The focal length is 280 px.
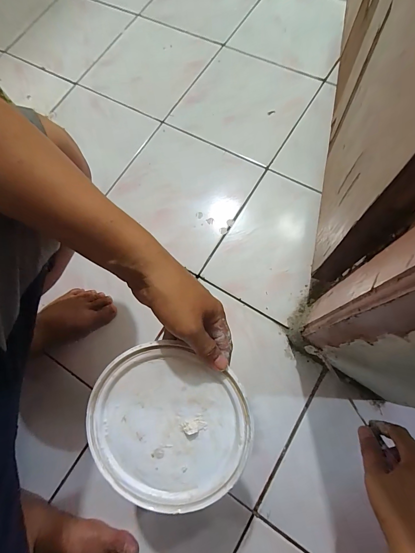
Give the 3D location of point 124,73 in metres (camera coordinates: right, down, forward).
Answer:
(-0.242, -0.594, 0.829)

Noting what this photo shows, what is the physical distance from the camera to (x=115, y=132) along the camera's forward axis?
0.814 meters

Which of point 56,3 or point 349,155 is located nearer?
point 349,155

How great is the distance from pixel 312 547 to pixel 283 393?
0.230m

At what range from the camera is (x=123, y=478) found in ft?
1.016

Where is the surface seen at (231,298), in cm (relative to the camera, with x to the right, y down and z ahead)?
(4.8, 4.4, 57.7)

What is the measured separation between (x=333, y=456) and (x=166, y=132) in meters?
0.790

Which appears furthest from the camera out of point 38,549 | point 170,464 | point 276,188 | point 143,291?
point 276,188

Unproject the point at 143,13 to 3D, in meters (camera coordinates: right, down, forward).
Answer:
(-0.206, -0.844, 0.908)

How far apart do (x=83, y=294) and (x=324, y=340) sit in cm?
47.2

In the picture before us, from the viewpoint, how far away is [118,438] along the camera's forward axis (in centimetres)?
31.6

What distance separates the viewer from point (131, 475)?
312mm

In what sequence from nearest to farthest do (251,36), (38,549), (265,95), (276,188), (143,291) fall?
1. (143,291)
2. (38,549)
3. (276,188)
4. (265,95)
5. (251,36)

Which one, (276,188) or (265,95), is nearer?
(276,188)

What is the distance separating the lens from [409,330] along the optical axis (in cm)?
23.3

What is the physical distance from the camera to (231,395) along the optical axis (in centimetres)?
30.6

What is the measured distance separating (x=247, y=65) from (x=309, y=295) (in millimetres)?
655

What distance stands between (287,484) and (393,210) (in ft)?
1.569

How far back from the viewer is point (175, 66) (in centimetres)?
81.2

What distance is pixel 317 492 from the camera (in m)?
0.478

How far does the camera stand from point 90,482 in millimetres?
508

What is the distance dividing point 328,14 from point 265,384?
1.060 metres

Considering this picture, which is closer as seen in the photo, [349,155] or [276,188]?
[349,155]
